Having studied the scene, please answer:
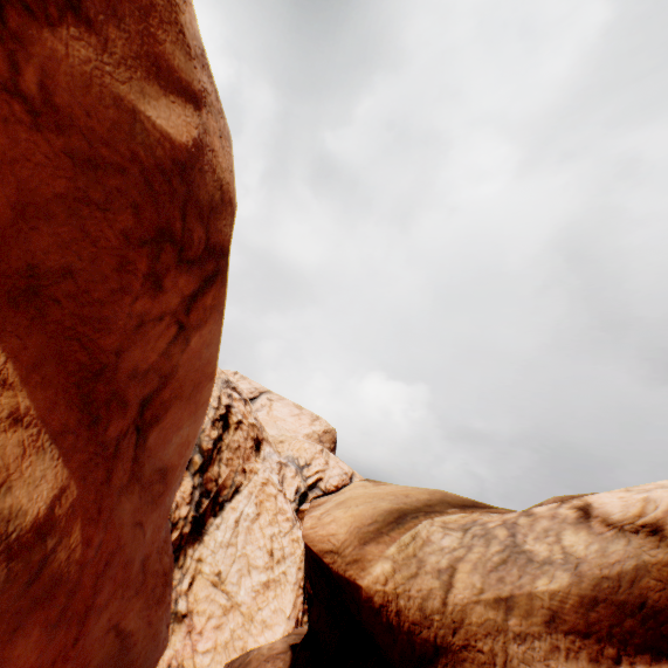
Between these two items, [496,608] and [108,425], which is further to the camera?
[108,425]

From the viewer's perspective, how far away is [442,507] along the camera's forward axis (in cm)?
515

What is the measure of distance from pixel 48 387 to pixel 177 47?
4.05 metres

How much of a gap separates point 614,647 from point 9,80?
6.69m

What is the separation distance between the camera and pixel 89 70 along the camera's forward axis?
3.22 meters

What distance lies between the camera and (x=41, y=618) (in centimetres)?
331

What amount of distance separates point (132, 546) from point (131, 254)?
4.05 metres

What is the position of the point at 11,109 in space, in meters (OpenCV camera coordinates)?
(-2.45, -1.70, 2.73)

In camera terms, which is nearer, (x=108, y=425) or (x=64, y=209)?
(x=64, y=209)

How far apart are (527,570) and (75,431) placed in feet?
15.2

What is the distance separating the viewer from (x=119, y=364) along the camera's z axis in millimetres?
4258

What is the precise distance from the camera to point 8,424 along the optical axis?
289 cm

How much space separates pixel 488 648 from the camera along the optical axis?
140 inches

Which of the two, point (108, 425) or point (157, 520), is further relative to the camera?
point (157, 520)

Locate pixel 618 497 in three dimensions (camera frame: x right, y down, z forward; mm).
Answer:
(2841, 1640, 3873)

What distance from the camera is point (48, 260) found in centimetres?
325

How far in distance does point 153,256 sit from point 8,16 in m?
2.21

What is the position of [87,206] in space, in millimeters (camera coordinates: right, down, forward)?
(-2320, -1197, 3418)

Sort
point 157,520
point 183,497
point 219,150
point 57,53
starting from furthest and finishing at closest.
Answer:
point 183,497 → point 157,520 → point 219,150 → point 57,53

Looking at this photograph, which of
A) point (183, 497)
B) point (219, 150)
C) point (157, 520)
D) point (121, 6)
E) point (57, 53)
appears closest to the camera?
point (57, 53)

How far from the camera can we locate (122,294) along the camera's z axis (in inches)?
159

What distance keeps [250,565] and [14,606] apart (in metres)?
27.9

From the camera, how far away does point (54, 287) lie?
3.36 meters
